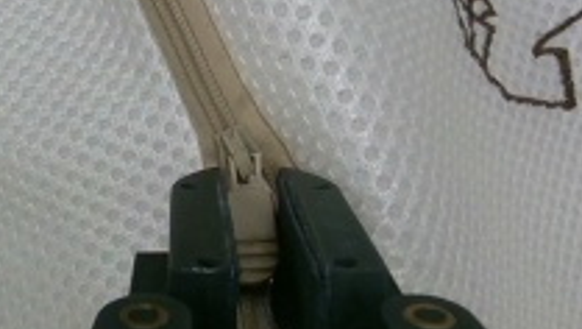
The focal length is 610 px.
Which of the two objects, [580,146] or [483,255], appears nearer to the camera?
[483,255]

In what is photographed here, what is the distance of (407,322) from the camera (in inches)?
2.75

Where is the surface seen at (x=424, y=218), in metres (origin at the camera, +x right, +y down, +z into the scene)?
(0.024, 0.010, 0.115)

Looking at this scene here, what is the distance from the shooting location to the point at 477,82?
6.58 inches

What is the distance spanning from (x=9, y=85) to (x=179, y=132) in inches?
1.57

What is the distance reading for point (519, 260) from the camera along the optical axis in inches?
6.18

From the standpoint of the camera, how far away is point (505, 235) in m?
0.156

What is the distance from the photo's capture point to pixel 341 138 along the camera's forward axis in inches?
4.10

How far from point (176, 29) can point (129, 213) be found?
0.034m

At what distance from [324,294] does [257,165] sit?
1.24 inches

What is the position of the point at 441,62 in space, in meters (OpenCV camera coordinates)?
(0.034, -0.023, 0.148)

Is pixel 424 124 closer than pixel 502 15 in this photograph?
Yes

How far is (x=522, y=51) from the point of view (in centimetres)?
16.9

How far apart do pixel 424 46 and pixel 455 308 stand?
0.079 m

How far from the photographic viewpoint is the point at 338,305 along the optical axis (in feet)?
0.247

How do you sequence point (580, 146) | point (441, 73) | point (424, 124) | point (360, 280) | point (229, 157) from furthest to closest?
point (580, 146), point (441, 73), point (424, 124), point (229, 157), point (360, 280)

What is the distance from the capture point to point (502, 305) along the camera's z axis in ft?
0.480

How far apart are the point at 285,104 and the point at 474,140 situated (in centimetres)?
7.0

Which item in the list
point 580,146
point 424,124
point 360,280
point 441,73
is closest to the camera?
point 360,280

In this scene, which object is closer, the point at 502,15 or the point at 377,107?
the point at 377,107

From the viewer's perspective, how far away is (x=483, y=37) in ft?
0.555

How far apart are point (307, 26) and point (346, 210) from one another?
33mm

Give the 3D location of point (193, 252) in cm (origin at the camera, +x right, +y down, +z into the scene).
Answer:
(-1.3, 1.1, 7.8)
